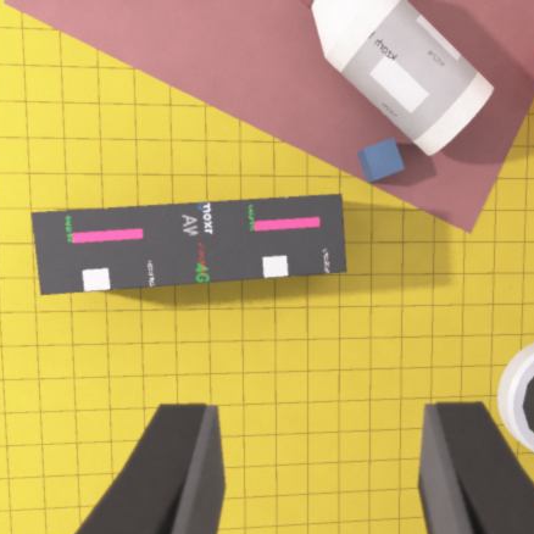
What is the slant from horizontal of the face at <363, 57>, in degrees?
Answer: 45°
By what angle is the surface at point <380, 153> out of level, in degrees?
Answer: 0°
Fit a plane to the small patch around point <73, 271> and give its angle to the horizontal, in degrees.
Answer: 0°
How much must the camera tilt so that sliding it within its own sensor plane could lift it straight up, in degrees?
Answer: 86°
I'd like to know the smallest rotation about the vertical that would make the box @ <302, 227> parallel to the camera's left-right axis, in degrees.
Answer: 4°
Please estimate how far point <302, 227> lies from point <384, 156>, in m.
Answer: 0.09 m
